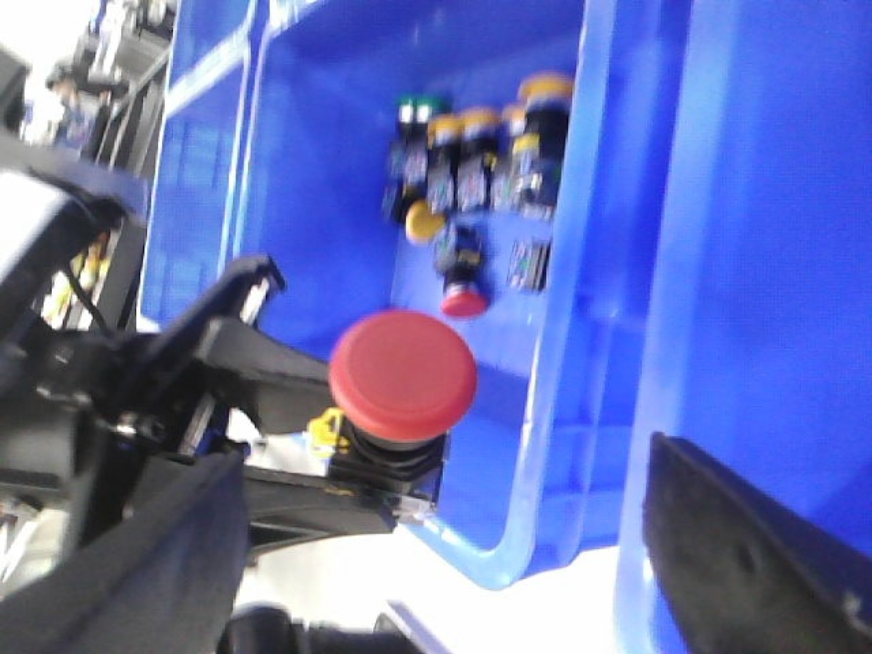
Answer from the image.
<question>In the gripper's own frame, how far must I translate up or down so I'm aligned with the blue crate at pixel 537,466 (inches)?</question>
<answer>2.6 in down</answer>
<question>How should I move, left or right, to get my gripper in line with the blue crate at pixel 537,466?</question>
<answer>Right</answer>
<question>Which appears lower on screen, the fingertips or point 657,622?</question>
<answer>Point 657,622</answer>
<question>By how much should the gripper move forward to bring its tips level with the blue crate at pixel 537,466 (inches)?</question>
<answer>Approx. 4.2 in</answer>
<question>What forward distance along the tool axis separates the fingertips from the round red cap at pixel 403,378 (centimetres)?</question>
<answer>Approx. 5.0 cm</answer>
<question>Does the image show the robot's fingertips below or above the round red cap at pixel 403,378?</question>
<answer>Below</answer>
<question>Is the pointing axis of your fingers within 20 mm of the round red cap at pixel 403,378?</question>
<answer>Yes</answer>
